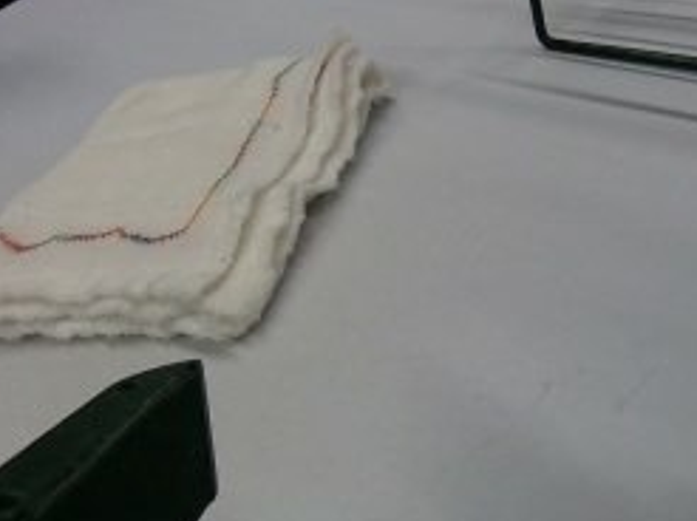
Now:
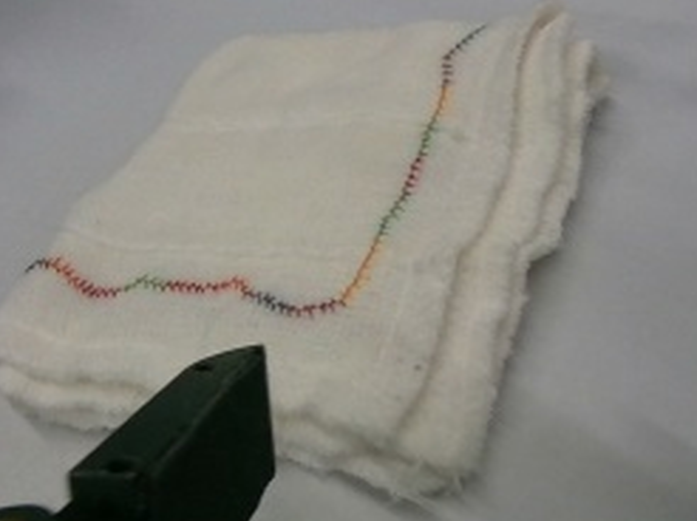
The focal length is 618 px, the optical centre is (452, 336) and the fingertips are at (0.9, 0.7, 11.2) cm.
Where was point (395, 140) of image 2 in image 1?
[233, 132]
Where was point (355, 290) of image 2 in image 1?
[192, 223]
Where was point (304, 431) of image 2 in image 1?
[149, 309]
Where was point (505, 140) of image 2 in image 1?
[303, 125]
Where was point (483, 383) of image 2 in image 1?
[265, 266]
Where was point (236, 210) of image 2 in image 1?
[123, 188]
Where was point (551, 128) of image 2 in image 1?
[332, 113]
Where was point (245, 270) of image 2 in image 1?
[124, 221]
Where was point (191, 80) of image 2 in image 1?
[104, 112]
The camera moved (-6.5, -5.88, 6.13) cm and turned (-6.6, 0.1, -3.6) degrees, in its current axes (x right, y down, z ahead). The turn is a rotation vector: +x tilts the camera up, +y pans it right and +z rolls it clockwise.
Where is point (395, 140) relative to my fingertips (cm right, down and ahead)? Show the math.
Match in image 1: (233, 132)
Lens distortion: small
With the camera's turn undone = (233, 132) rotated by (6.6, -0.1, 3.6) degrees = (237, 35)
Shift in x = 237 - 395 = -158 px
Pixels from centre = 237 - 452 = -215 px
Depth = (focal length · move right - pixels from centre · move ahead) / shift = (618 · (-6.5) - (-215) · 6.13) / (-158) = (-4017 - (-1317.95)) / (-158) = -2699.05 / (-158) = 17.1 cm
Right of the camera = (x - centre x) · depth / focal length = (395 - 452) · 17.1 / 618 = -1.6 cm
Down from the camera = (y - centre y) · depth / focal length = (140 - 336) · 17.1 / 618 = -5.4 cm
From the fingertips = (right, down, depth) - fingertips = (-1.6, -5.4, 17.1) - (0.9, 0.7, 11.2) = (-2.5, -6.1, 5.9) cm
Would the fingertips close on that exact spot? no
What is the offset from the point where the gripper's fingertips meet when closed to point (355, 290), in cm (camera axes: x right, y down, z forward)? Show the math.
Match in image 1: (192, 223)
Lens distortion: small
With the camera's turn undone = (192, 223) rotated by (6.6, -0.1, 3.6) degrees = (193, 131)
Shift in x = 193 - 355 = -162 px
Pixels from centre = 193 - 452 = -259 px
Depth = (focal length · move right - pixels from centre · move ahead) / shift = (618 · (-6.5) - (-259) · 6.13) / (-162) = (-4017 - (-1587.67)) / (-162) = -2429.33 / (-162) = 15.0 cm
Right of the camera = (x - centre x) · depth / focal length = (355 - 452) · 15.0 / 618 = -2.4 cm
Down from the camera = (y - centre y) · depth / focal length = (290 - 336) · 15.0 / 618 = -1.1 cm
From the fingertips = (right, down, depth) - fingertips = (-2.4, -1.1, 15.0) - (0.9, 0.7, 11.2) = (-3.3, -1.8, 3.8) cm
Would the fingertips close on that exact spot? no
